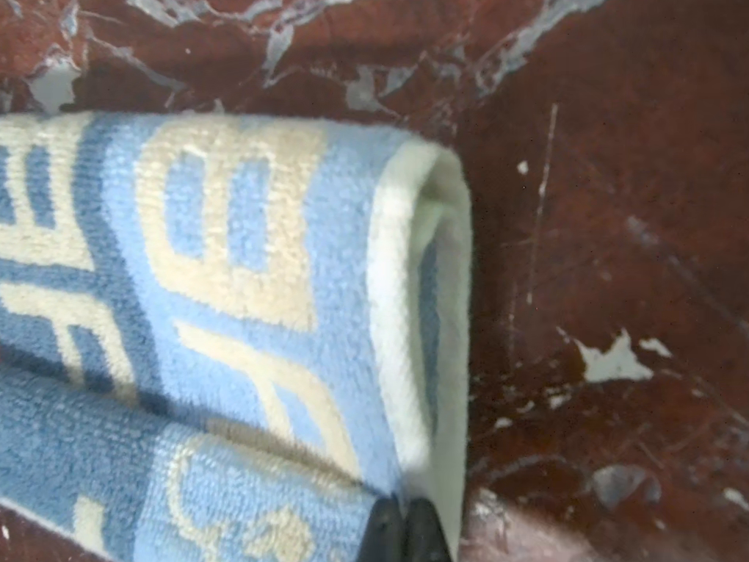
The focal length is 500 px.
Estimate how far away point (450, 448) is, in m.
0.096
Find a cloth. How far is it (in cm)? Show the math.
Pixel: (133, 318)
Edges: (83, 546), (92, 115)
Size in pixels = sqrt((92 - 83)**2 + (546 - 115)**2) = 431 px
Real size ~ 9.7 cm
Distance from the camera = focal length * real size / size in pixels = 500 * 9.7 / 431 = 11.3 cm
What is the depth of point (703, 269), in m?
0.084
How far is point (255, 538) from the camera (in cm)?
10.1
